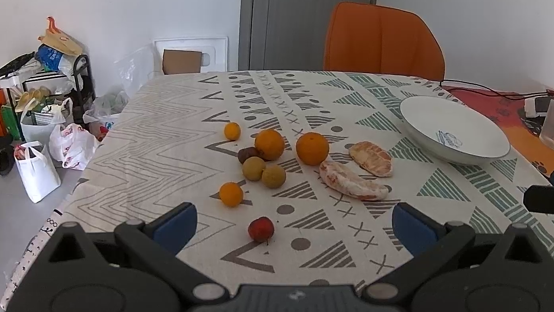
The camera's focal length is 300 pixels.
[request] Is the tiny orange at 231,195 narrow enough to be grasped by fingers that can open only to 2.4 in? Write 1 for yes and 0 for no.
[reply] 1
[request] what move in the camera's directions, left/right, up/down and forward/back, gets the tiny orange at 231,195 to where the small red fruit at 262,229 is?
[reply] right by 1.4 in, down by 0.9 in and back by 1.5 in
